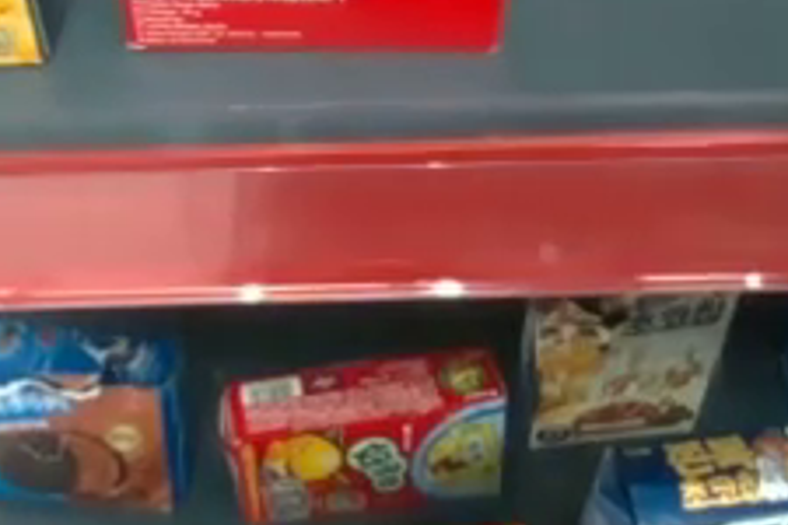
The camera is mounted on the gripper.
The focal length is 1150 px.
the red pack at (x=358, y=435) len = 136 mm
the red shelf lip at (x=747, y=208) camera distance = 260 mm
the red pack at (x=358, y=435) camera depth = 557 mm
